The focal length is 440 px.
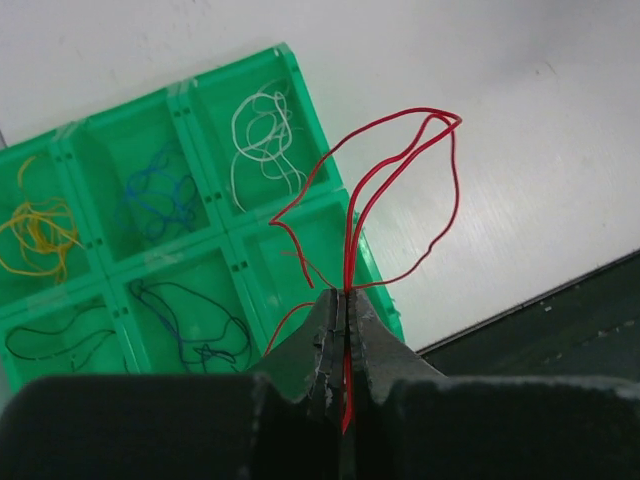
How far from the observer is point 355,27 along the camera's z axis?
1.644 feet

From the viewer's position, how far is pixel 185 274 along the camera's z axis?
0.49 meters

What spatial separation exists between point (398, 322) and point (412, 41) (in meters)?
0.32

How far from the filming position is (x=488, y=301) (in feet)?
1.55

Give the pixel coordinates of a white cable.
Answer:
[263,130]

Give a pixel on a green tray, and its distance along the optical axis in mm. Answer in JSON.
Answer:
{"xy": [109, 268], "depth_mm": 425}

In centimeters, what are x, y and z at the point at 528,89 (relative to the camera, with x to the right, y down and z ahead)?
(24.1, -17.4, 48.2)

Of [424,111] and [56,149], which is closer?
[56,149]

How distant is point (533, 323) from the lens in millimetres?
469

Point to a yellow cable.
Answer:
(28,235)

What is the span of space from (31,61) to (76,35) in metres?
0.06

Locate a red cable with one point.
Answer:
[351,250]

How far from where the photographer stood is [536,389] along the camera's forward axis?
0.03 meters

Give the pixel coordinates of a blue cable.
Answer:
(163,194)

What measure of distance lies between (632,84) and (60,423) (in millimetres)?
613

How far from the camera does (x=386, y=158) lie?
1.611 feet

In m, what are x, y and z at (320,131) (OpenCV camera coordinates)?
(0.001, -0.104, 0.418)

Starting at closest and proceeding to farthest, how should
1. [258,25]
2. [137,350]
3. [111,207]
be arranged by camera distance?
[137,350] < [111,207] < [258,25]

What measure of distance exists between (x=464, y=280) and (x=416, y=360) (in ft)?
1.38

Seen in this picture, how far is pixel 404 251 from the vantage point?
1.589 ft

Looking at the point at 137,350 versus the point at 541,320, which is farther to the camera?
the point at 541,320

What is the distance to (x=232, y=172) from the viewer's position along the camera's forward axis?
46.4 cm
